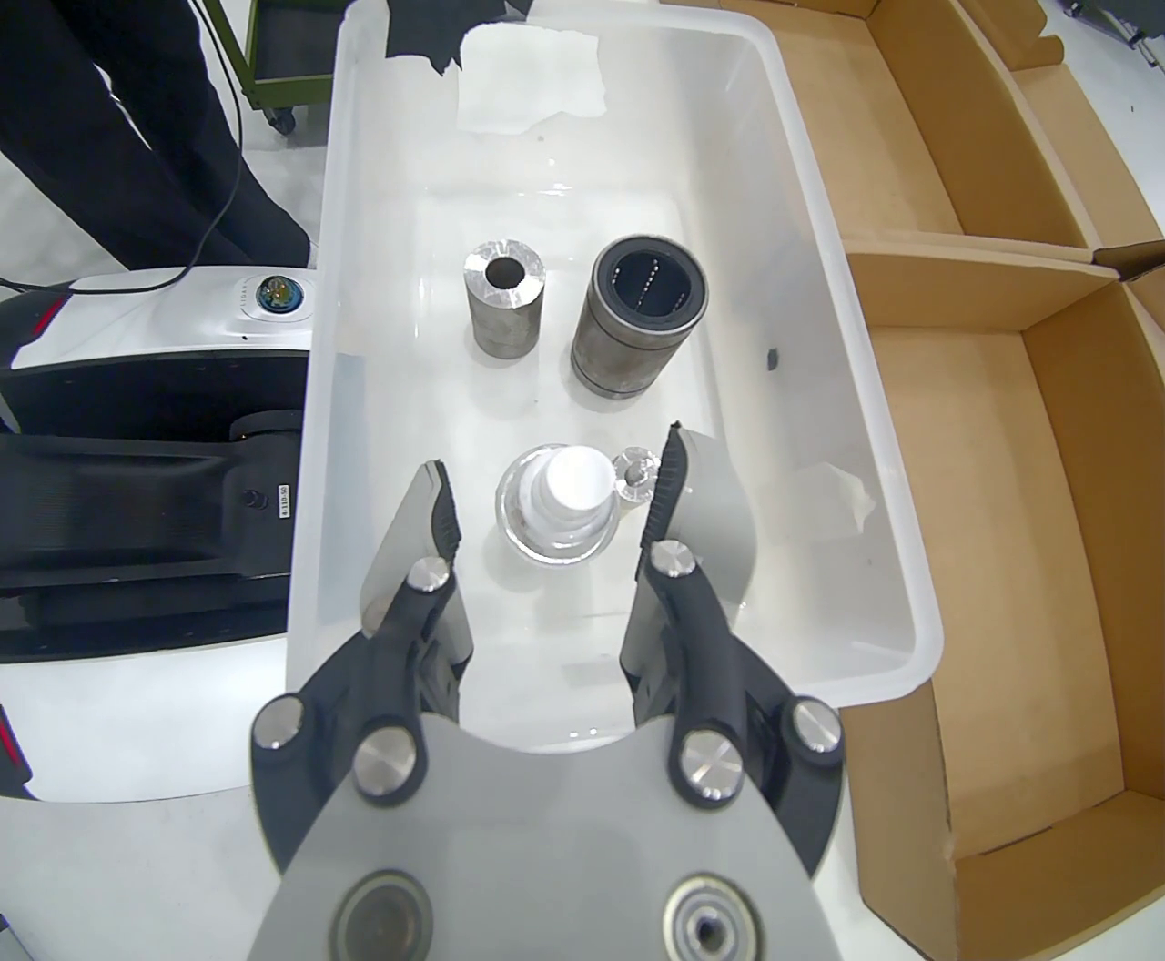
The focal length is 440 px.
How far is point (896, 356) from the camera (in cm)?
26.8
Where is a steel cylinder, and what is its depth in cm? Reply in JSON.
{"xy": [501, 307], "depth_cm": 20.0}
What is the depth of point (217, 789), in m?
0.395
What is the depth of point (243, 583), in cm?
51.5
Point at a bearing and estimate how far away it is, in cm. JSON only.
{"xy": [637, 319], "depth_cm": 17.9}
